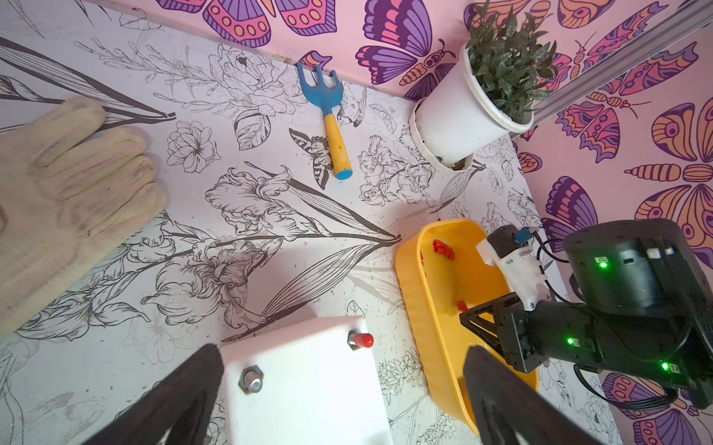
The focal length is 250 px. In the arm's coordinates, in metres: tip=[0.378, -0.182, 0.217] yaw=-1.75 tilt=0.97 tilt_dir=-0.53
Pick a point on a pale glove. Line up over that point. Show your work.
Pale glove: at (80, 195)
Spot straight below the gripper: (281, 349)
Offset right in the image ≈ -0.173 m
Offset up in the image ≈ 0.119 m
Image right, in the arm's axes = (cos(yaw), sin(yaw)) = (cos(-1.75), sin(-1.75)) = (-0.178, -0.984)
Image up, in the arm's axes = (-sin(yaw), cos(yaw)) = (0.984, -0.178)
Move = offset right × image right + offset up × image up = -0.173 × (-0.178, -0.984) + 0.119 × (0.984, -0.178) = (0.148, 0.149) m
New position = tip + move = (0.378, -0.182) + (0.148, 0.149) = (0.526, -0.033) m
Distance to move = √(0.148² + 0.149²) = 0.210 m
Lined up to begin with (within 0.02 m)? 0.210 ≥ 0.02, so no
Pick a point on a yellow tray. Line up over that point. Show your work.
Yellow tray: at (436, 280)
Spot straight below the gripper: (281, 349)
Offset right in the image ≈ 0.268 m
Offset up in the image ≈ 0.086 m
Image right, in the arm's axes = (cos(yaw), sin(yaw)) = (cos(-1.75), sin(-1.75)) = (-0.178, -0.984)
Image up, in the arm's axes = (-sin(yaw), cos(yaw)) = (0.984, -0.178)
Move = offset right × image right + offset up × image up = 0.268 × (-0.178, -0.984) + 0.086 × (0.984, -0.178) = (0.037, -0.279) m
New position = tip + move = (0.378, -0.182) + (0.037, -0.279) = (0.415, -0.461) m
Distance to move = √(0.037² + (-0.279)²) = 0.281 m
Lined up to begin with (within 0.02 m)? 0.281 ≥ 0.02, so no
